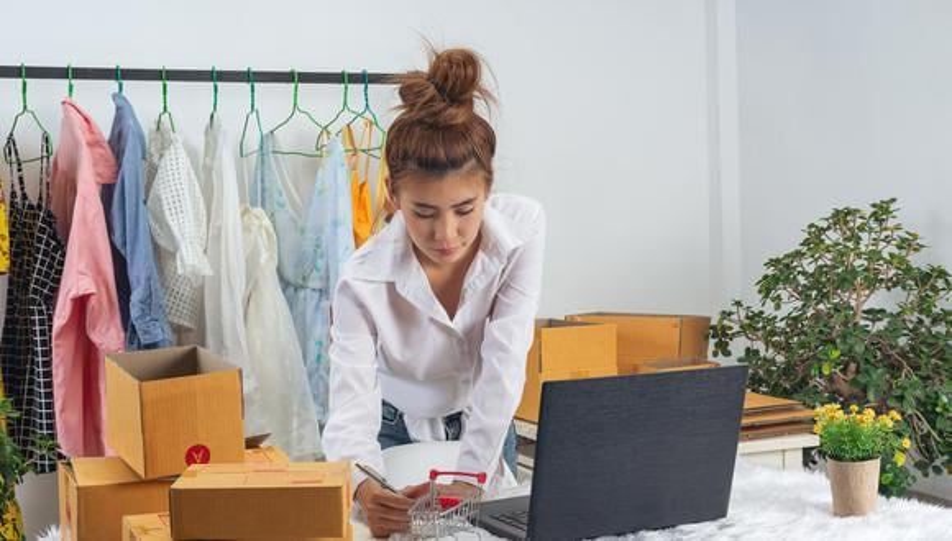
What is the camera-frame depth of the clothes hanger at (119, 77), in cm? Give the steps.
Opposite edges: (117, 64), (121, 94)
Real size across the view ≈ 8.4 cm
Size in the image = √((121 - 117)² + (94 - 64)²) = 30 px
Focal length ≈ 1170 px
Depth = focal length × real size / size in the image = 1170 × 8.4 / 30 = 327.6 cm
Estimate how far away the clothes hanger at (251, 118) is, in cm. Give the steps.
Opposite edges: (252, 69), (243, 158)
Real size across the view ≈ 27.1 cm
Size in the image = √((252 - 243)² + (158 - 69)²) = 89 px
Depth = focal length × real size / size in the image = 1170 × 27.1 / 89 = 356.3 cm
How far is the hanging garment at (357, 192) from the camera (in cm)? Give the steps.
Opposite edges: (352, 125), (364, 241)
Real size across the view ≈ 35.6 cm
Size in the image = √((364 - 352)² + (241 - 125)²) = 117 px
Depth = focal length × real size / size in the image = 1170 × 35.6 / 117 = 356.0 cm
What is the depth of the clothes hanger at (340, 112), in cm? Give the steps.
Opposite edges: (350, 74), (321, 152)
Real size across the view ≈ 26.2 cm
Size in the image = √((350 - 321)² + (152 - 74)²) = 83 px
Depth = focal length × real size / size in the image = 1170 × 26.2 / 83 = 369.3 cm
